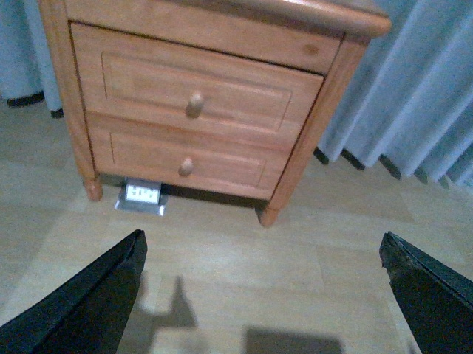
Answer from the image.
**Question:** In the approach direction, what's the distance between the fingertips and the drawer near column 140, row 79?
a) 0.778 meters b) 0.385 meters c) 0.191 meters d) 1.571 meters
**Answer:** b

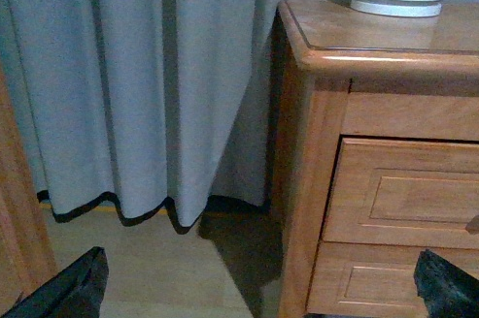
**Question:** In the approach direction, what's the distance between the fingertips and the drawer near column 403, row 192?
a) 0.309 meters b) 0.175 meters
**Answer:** a

